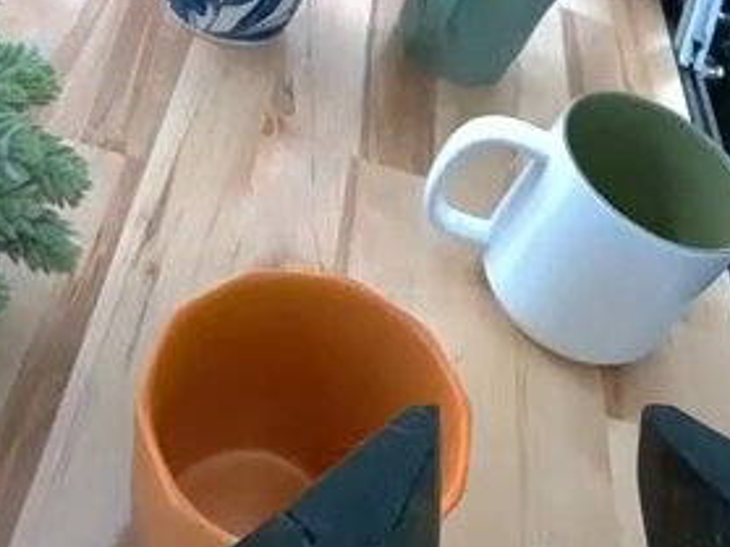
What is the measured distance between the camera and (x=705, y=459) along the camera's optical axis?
0.273 feet

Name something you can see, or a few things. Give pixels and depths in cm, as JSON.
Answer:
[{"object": "orange mug", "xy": [291, 427], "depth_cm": 29.8}]

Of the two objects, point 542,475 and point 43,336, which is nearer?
point 43,336

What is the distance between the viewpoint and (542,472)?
346mm

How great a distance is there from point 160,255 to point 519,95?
0.841ft

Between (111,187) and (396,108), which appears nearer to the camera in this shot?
(111,187)

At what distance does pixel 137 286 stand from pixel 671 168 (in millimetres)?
244

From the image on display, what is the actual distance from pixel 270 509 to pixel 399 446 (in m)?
0.222

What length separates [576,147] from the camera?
14.84 inches

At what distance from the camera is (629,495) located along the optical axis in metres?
0.351

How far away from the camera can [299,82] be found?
0.455 metres

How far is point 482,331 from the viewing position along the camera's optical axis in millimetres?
385

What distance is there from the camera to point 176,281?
35.4 centimetres

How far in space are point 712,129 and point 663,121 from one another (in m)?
0.208

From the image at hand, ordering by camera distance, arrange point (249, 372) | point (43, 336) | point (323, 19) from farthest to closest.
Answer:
1. point (323, 19)
2. point (43, 336)
3. point (249, 372)

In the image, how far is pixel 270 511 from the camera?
30.0 cm

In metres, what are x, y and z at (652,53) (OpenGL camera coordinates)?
(0.212, 0.162, -0.606)

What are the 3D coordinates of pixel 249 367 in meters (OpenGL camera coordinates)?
(-0.035, -0.030, -0.271)
